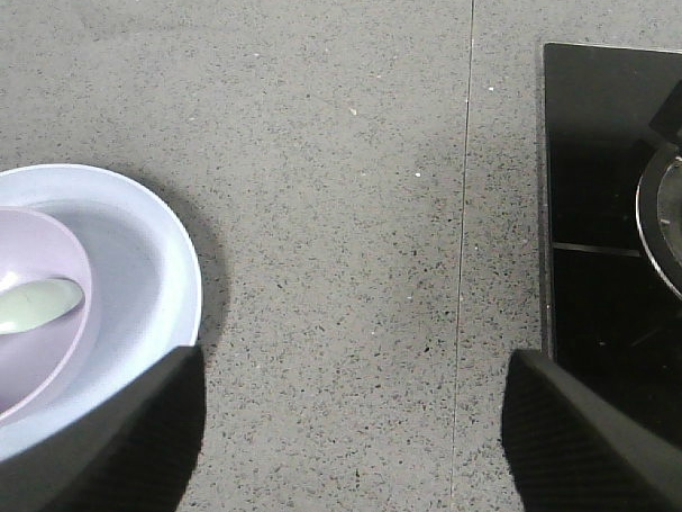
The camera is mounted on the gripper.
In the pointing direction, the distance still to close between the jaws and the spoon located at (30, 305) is 20.2 centimetres.
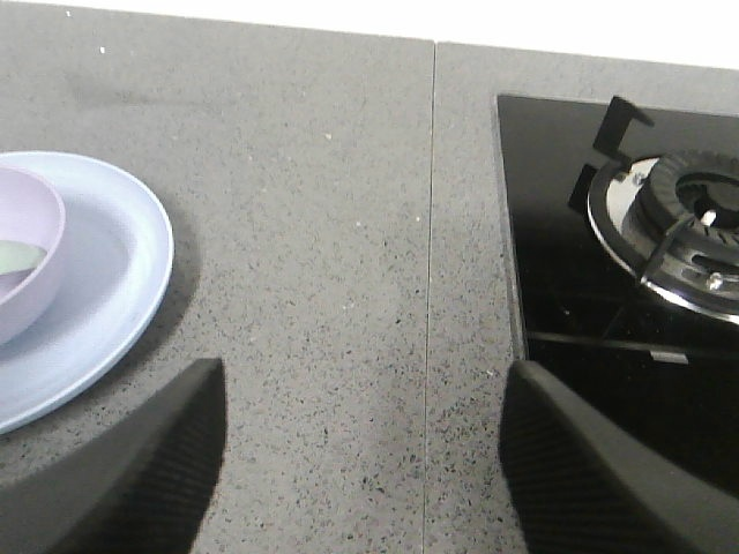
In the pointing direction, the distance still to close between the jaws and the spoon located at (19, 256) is 23.0 centimetres.
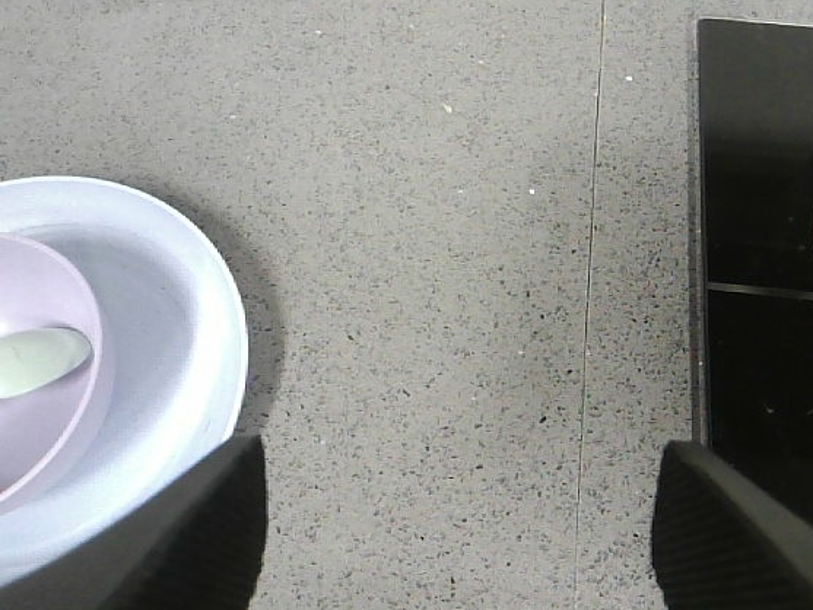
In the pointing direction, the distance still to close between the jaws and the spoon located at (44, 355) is 21.1 centimetres.
